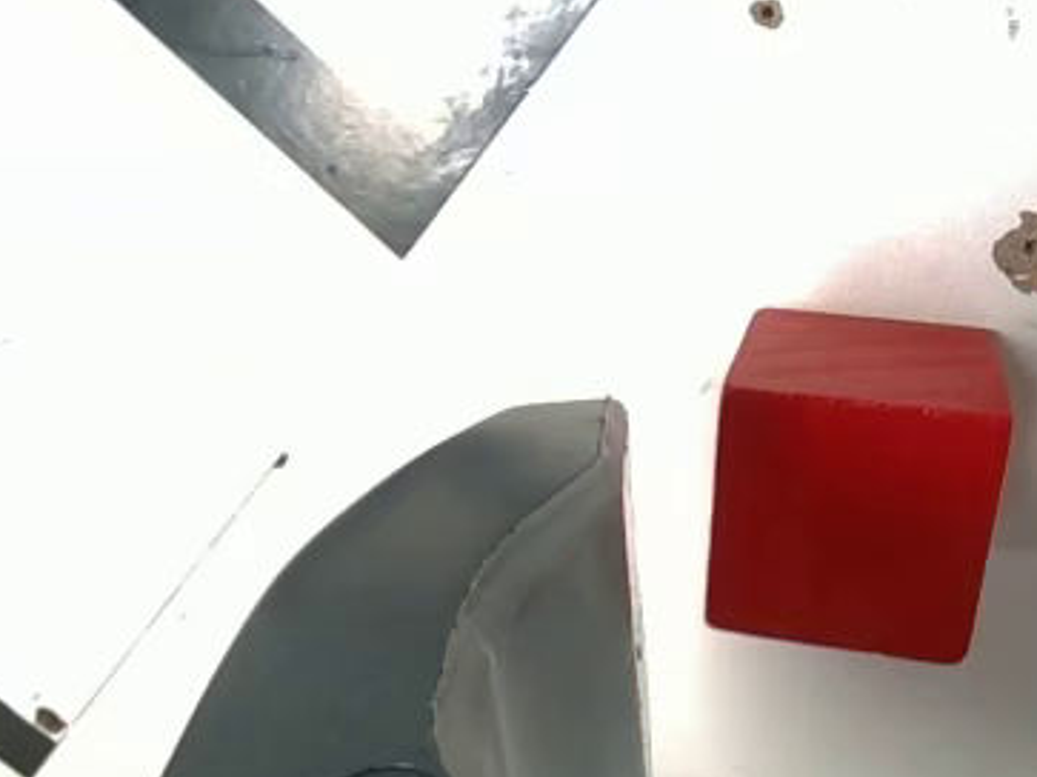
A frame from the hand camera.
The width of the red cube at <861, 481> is 1.5 inches.
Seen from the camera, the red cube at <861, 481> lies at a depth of 6.1 inches.
